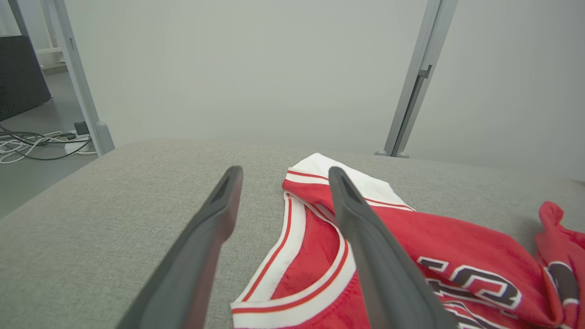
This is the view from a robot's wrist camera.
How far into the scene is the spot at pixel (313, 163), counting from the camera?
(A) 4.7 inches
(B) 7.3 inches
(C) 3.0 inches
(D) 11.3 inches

(D) 11.3 inches

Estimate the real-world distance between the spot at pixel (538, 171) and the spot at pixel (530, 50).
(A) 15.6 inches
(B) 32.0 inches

(A) 15.6 inches

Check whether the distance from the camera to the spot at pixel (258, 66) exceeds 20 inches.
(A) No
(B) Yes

(B) Yes

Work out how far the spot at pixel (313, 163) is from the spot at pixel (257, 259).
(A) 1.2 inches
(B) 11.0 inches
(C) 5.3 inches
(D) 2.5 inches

(C) 5.3 inches

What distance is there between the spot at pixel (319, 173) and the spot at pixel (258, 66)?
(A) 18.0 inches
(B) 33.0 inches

(A) 18.0 inches

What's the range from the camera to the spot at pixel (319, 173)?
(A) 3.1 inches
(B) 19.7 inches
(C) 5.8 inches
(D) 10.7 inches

(D) 10.7 inches

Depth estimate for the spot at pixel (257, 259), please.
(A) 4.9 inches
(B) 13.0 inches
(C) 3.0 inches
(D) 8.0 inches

(D) 8.0 inches

